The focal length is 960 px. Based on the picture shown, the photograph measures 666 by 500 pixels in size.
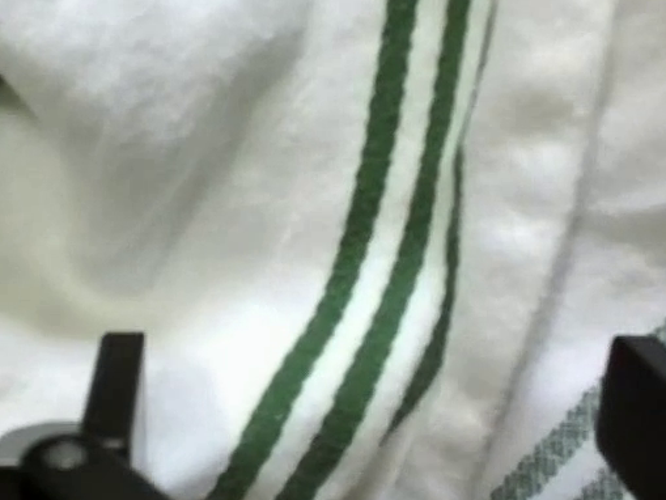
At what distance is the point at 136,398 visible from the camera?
0.443 ft

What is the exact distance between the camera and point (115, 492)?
10.7cm

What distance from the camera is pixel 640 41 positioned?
18.9 centimetres

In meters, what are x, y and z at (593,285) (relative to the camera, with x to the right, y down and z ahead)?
(0.051, 0.007, 0.201)

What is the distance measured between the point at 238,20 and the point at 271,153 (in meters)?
0.029

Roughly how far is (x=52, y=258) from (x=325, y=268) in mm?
54

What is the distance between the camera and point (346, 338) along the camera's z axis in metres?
0.183

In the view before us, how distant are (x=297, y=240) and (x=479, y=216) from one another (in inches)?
1.64

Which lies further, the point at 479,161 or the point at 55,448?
the point at 479,161

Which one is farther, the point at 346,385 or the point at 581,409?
the point at 581,409

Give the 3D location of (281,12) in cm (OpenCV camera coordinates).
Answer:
(-0.9, -4.2, 17.2)

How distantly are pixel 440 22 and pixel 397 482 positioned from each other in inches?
3.29

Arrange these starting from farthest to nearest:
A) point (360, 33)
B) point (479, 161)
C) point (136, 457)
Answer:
point (360, 33)
point (479, 161)
point (136, 457)

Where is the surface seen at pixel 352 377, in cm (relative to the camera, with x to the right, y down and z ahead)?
(0.3, 2.3, 17.7)

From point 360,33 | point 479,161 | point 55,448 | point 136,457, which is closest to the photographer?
point 55,448

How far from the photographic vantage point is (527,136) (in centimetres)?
15.7

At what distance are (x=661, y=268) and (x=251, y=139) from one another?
85 mm

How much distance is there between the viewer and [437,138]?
18.3 centimetres

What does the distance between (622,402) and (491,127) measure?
0.049 meters

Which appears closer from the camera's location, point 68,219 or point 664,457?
point 664,457

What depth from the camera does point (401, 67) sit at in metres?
0.184

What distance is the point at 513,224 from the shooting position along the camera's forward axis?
0.160m

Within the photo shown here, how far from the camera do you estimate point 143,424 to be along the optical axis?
0.146 meters
